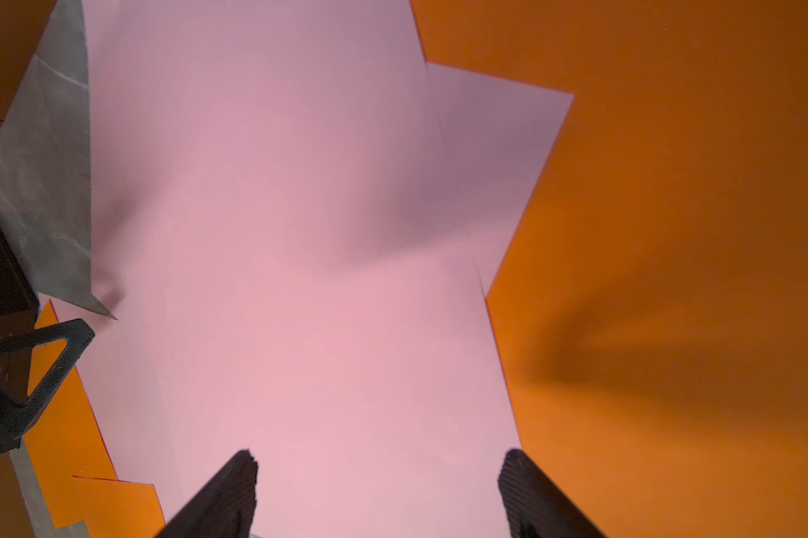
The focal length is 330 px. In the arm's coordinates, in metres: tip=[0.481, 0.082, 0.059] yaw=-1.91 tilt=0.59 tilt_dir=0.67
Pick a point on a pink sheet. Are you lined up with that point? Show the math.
Pink sheet: pixel (290, 227)
Going straight down, the gripper lands at: (438, 394)
Offset right in the image: about -0.078 m
Offset up in the image: about 0.065 m
Image right, in the arm's axes = (cos(yaw), sin(yaw)) = (cos(-1.91), sin(-1.91)) = (-0.333, -0.943)
Image up, in the arm's axes = (-sin(yaw), cos(yaw)) = (0.943, -0.333)
Move = offset right * image right + offset up * image up = -0.078 * (-0.333, -0.943) + 0.065 * (0.943, -0.333) = (0.087, 0.052) m
New position = tip + move = (0.481, 0.082) + (0.087, 0.052) = (0.568, 0.134) m
Distance to move = sqrt(0.087^2 + 0.052^2) = 0.101 m
Lined up (within 0.02 m)? 0.101 >= 0.02, so no
